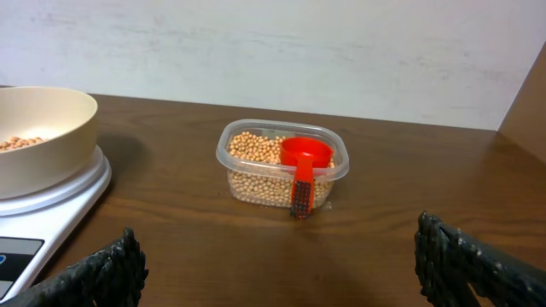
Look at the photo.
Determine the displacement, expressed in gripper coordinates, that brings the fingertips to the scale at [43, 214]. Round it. Left: 23cm, down: 10cm and forward: 15cm.
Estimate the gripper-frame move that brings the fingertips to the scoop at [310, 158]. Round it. Right: 4cm, down: 7cm and forward: 22cm.
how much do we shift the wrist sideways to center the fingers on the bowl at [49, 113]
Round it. Left: 29cm.
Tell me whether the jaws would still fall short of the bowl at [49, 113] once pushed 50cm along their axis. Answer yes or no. No.
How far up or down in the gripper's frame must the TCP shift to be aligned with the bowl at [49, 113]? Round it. Down: 3cm.
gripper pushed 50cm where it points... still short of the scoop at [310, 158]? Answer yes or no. No.
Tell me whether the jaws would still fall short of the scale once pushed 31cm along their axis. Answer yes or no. No.
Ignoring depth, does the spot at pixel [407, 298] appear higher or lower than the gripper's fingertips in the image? Lower.
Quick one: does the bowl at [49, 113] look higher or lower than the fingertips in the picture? Higher.
